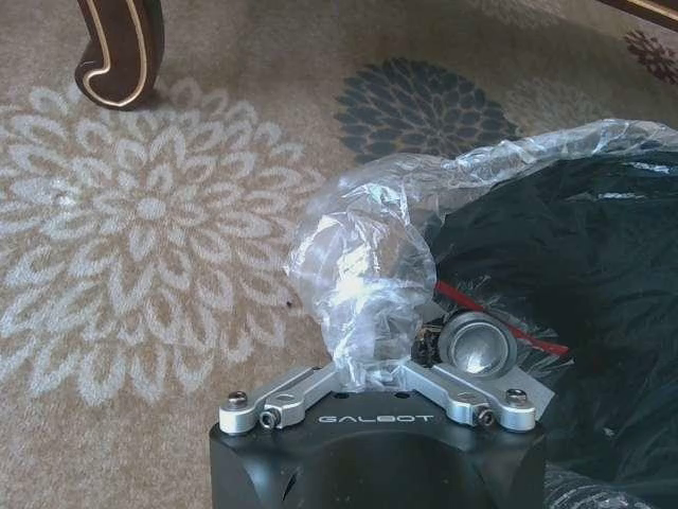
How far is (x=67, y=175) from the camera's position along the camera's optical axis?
480 mm

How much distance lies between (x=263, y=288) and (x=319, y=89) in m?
0.365

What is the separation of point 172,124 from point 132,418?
1.217 feet

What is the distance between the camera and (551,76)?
92.1 centimetres

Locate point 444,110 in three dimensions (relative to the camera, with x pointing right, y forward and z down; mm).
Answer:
(186, 750, -271)

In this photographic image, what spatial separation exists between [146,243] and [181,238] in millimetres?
38

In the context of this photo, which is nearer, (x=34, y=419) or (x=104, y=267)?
(x=34, y=419)

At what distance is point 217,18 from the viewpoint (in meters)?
0.675

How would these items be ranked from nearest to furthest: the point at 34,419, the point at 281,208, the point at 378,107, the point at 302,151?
1. the point at 34,419
2. the point at 281,208
3. the point at 302,151
4. the point at 378,107

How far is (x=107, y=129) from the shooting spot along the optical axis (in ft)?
1.714

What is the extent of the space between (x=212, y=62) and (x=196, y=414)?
1.659 feet

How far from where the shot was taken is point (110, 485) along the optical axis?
0.366 m

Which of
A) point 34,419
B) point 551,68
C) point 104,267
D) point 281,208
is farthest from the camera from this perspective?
point 551,68

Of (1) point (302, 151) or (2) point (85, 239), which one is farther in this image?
(1) point (302, 151)

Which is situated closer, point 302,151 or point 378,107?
point 302,151

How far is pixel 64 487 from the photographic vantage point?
1.169 feet

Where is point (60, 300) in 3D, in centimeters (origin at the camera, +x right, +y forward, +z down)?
(-28.4, 42.0, 4.0)

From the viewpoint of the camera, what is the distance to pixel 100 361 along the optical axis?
1.334 feet

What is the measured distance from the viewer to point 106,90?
1.685 feet

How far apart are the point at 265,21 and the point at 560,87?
2.121ft

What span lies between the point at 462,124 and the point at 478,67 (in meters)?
0.192

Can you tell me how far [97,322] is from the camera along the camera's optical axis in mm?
422

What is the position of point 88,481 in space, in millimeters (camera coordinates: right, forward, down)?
(-222, 363, 194)
